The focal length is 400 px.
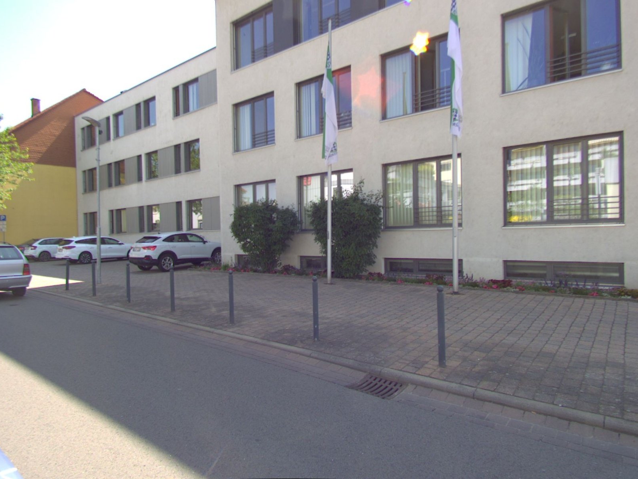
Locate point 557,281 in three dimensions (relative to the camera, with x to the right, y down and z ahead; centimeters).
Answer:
(565, 98, 990)

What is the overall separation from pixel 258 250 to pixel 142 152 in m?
16.1

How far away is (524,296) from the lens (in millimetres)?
8362

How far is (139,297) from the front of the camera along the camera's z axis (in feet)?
31.6

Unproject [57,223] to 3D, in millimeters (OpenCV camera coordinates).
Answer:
(-20462, -1185, 29781)

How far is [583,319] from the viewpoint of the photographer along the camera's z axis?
21.4 feet

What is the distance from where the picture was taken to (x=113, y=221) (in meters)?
27.6

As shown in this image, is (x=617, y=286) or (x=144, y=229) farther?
(x=144, y=229)

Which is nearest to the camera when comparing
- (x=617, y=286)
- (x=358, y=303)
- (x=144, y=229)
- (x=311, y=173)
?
(x=358, y=303)

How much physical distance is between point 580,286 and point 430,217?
4.12m

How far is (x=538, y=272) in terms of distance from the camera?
10551mm

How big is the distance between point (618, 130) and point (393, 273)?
20.4ft

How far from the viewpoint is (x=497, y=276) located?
10.5m

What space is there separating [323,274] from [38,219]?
89.2ft

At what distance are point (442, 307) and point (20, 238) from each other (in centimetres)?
3154

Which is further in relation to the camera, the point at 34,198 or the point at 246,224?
the point at 34,198

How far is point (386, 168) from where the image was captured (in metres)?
12.5

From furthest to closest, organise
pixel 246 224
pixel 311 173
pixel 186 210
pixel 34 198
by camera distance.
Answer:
pixel 34 198 > pixel 186 210 > pixel 311 173 > pixel 246 224

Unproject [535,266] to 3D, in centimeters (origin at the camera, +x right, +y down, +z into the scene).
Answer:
(550, 67, 1059)

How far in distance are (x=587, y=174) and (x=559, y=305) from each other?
12.3 ft

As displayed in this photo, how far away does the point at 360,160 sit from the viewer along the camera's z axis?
498 inches

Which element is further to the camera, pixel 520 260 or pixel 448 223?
pixel 448 223

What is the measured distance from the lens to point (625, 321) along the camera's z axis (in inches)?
251
